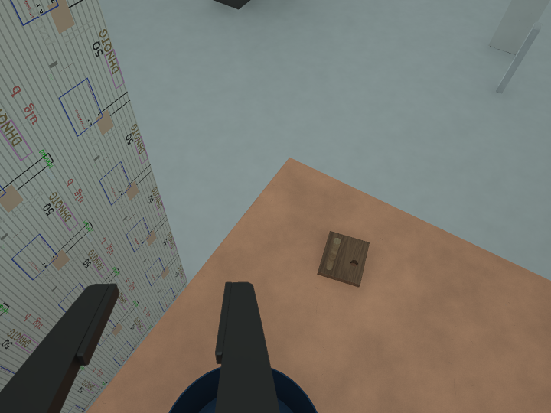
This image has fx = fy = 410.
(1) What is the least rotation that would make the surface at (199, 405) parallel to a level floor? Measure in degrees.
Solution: 85°.
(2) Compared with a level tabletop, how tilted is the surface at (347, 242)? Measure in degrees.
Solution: 0°.
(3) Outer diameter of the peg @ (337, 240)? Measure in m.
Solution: 0.008m.
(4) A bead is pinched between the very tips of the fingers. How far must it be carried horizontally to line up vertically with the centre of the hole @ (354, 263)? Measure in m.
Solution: 0.230m.
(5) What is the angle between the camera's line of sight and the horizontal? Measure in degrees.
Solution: 55°.
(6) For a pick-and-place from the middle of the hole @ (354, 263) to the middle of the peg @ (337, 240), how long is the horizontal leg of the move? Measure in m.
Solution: 0.032m.
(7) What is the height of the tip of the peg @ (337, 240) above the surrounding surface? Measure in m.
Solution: 0.063m.
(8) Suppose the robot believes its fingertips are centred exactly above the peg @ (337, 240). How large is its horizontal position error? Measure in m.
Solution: 0.207m.
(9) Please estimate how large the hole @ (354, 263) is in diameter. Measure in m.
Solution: 0.009m.
